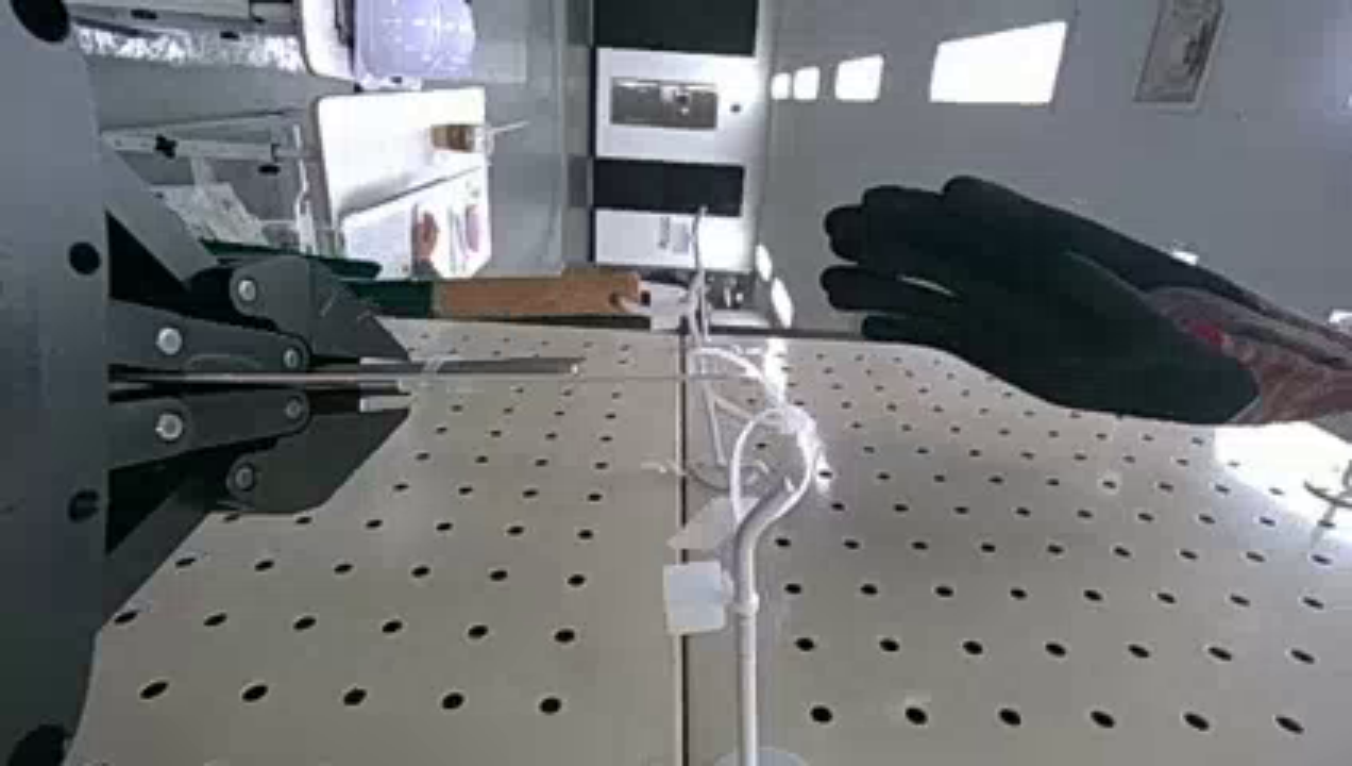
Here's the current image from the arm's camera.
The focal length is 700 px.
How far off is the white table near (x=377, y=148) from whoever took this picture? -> I'd estimate 155.3 centimeters.
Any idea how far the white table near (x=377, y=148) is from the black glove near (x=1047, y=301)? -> That's roughly 160.9 centimeters.
